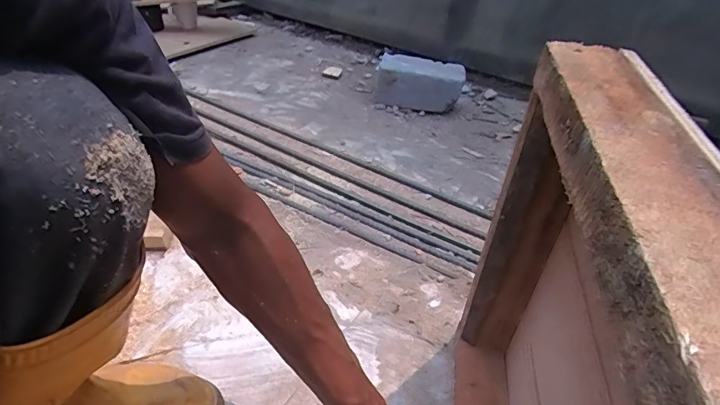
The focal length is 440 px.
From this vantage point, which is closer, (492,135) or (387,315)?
(387,315)

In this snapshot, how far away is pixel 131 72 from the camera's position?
251mm

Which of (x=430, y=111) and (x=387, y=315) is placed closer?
(x=387, y=315)

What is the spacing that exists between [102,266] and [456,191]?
742mm

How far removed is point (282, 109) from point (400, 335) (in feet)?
2.35

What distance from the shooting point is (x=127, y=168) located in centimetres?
23.3

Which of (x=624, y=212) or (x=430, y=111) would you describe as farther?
(x=430, y=111)

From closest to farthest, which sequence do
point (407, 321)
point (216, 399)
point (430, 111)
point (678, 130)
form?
point (678, 130) < point (216, 399) < point (407, 321) < point (430, 111)

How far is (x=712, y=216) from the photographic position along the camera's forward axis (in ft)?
0.62

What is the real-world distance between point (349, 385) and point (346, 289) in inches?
11.17

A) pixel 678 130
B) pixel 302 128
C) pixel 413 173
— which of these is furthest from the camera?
pixel 302 128

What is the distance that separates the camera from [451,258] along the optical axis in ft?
2.41

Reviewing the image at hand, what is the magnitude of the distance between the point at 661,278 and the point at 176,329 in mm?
593

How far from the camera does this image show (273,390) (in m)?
0.54

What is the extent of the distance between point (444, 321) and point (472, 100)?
83.7 centimetres

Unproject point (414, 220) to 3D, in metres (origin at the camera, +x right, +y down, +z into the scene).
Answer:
(0.100, 0.033, 0.805)

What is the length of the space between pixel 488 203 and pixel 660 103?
0.59 m

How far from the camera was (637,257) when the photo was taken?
0.17 metres

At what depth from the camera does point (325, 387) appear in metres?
0.39

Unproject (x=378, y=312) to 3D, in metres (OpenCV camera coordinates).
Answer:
(0.027, 0.161, 0.648)

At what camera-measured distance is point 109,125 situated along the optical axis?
0.738 ft

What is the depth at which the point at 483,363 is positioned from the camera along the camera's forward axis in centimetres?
55.1

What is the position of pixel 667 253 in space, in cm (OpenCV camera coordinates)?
(11.7, 1.9, 16.8)
